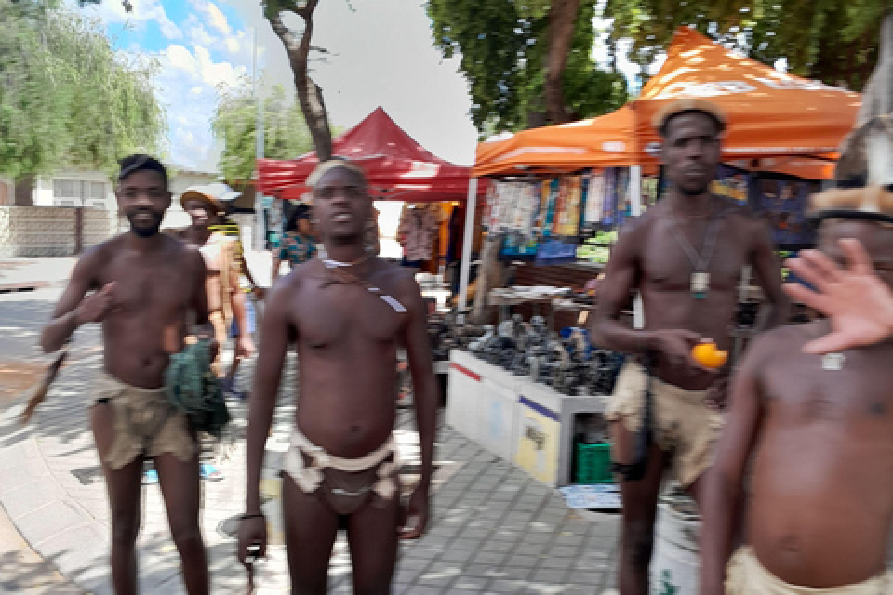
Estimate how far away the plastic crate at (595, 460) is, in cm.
568.0
